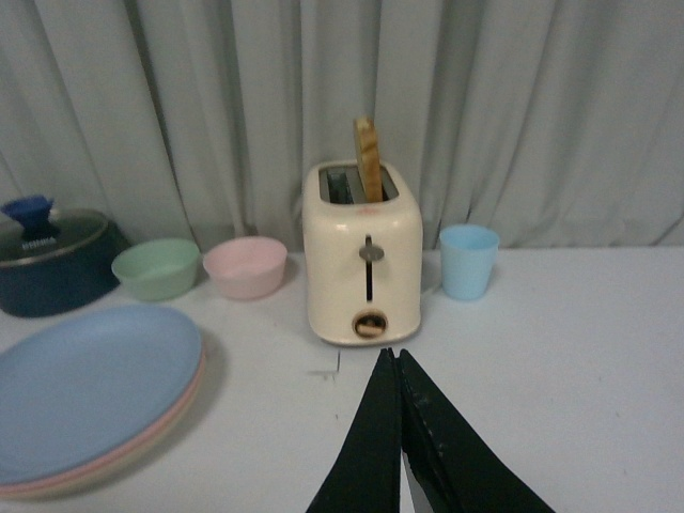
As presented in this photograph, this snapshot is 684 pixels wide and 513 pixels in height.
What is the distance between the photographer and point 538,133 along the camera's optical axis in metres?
0.576

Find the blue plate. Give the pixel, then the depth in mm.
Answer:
[91, 384], 451 mm

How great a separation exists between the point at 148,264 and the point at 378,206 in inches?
15.59

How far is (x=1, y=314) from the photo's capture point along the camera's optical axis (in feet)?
1.917

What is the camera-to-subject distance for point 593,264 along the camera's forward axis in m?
0.648

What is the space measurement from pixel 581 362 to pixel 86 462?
48.8cm

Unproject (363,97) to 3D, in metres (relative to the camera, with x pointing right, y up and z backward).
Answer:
(0.028, 0.219, -0.566)

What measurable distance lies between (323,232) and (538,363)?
27.9cm

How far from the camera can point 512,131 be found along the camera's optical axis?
56.7 centimetres

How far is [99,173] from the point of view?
61.4 cm

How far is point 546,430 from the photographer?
39.4 centimetres

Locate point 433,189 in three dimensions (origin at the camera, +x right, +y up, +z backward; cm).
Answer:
(13.3, 10.6, -62.6)

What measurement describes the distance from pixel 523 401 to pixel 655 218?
43.3 centimetres

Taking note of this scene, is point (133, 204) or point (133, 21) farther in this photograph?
point (133, 204)

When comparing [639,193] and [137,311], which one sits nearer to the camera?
[137,311]

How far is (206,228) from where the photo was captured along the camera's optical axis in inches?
26.84

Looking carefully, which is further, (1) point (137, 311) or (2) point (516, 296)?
(2) point (516, 296)

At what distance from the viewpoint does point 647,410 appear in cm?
40.9
